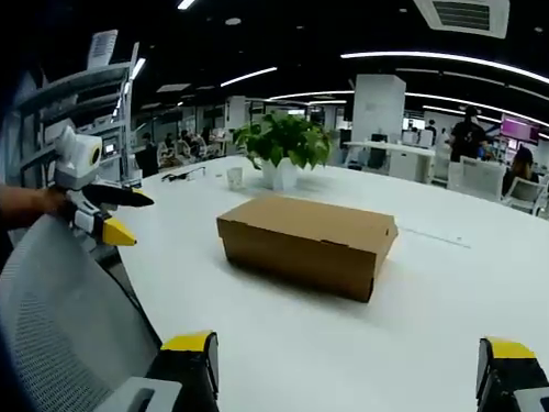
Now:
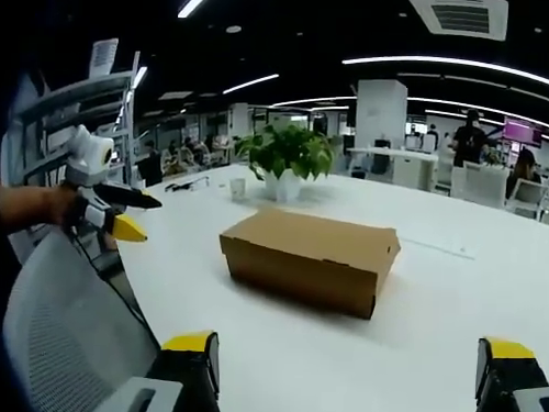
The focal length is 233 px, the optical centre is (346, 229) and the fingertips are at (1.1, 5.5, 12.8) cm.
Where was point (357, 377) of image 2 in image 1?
[355, 360]
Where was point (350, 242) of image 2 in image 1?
[349, 225]
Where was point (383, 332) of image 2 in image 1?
[381, 315]
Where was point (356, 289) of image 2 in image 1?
[354, 271]
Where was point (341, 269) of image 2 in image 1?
[340, 250]
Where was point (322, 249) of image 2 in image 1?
[320, 231]
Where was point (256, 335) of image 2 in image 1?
[253, 319]
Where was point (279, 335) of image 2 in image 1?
[276, 319]
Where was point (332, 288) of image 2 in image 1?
[330, 270]
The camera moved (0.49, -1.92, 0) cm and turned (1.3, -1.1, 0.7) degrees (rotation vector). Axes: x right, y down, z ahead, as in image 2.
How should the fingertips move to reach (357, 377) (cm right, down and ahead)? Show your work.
In image 1: (355, 360)
Lens distortion: too large to triangulate
Depth ~ 24.4 cm
Right of the camera ~ 1.4 cm
Down from the camera ~ 18.1 cm
Offset = (right, down, depth) - fingertips = (1.4, 18.1, 24.4) - (1.1, 5.5, 12.8) = (0.3, 12.6, 11.6) cm
Between the fingers? no
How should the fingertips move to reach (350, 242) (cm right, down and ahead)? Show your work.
In image 1: (349, 225)
Lens distortion: small
With the camera's turn undone = (349, 225) rotated by (-1.3, 1.1, -0.7) degrees = (353, 230)
Shift in y = 230 - 242 = -12 px
Pixels from centre = 230 - 229 = 1 px
Depth = (focal length * move down - pixels from centre * move ahead) / shift = (233 * (-1.92) - 1 * 0) / (-12) = (-447.36 - 0) / (-12) = -447.36 / (-12) = 37.3 cm
Right of the camera = (x - centre x) * depth / focal length = (350 - 346) * 37.3 / 233 = 0.6 cm
Down from the camera = (y - centre y) * depth / focal length = (242 - 229) * 37.3 / 233 = 2.1 cm
Offset = (right, down, depth) - fingertips = (0.6, 2.1, 37.3) - (1.1, 5.5, 12.8) = (-0.5, -3.4, 24.5) cm
Between the fingers? no
